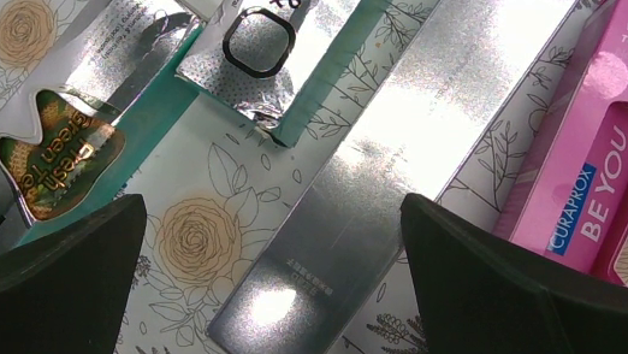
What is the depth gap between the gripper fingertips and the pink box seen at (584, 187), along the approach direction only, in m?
I'd say 0.009 metres.
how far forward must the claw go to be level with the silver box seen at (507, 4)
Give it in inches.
Approx. 2.1 inches.
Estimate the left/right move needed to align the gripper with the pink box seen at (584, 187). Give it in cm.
Should be 10.4 centimetres right.
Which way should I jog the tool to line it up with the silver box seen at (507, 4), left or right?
Easy: right.
